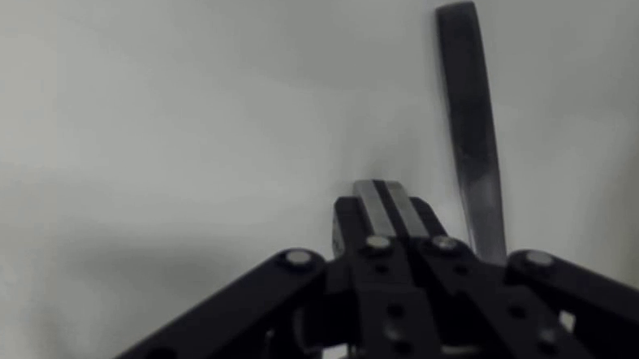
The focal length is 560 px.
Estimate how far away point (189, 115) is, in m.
0.162
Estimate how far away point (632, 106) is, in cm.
14.9
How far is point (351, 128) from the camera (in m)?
0.159
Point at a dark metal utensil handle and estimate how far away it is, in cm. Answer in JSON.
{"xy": [468, 101], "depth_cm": 15.2}
